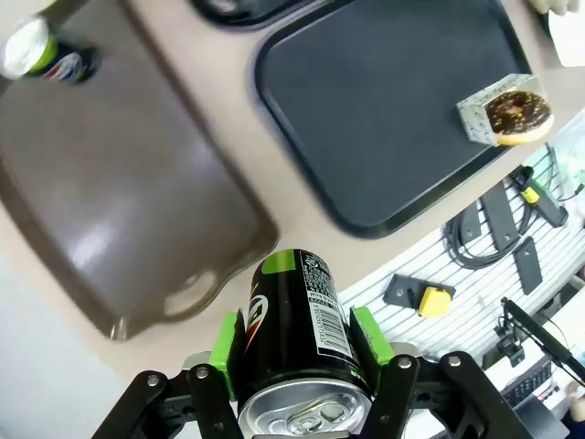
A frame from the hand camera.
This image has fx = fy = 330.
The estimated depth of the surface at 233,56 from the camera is 30.4 cm.
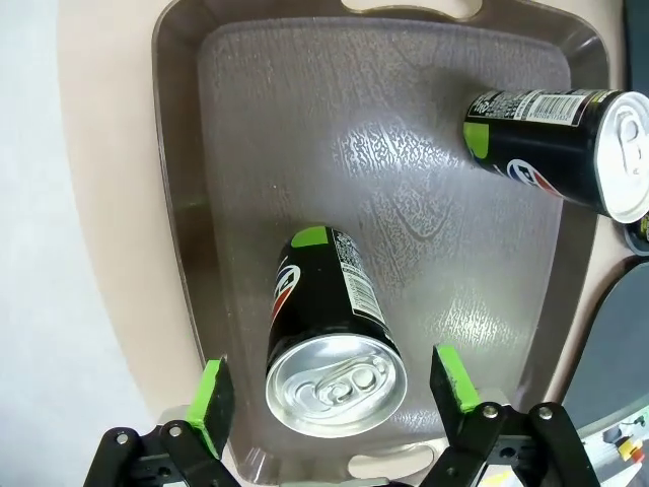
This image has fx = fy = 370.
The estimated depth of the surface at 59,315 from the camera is 23.2 cm.
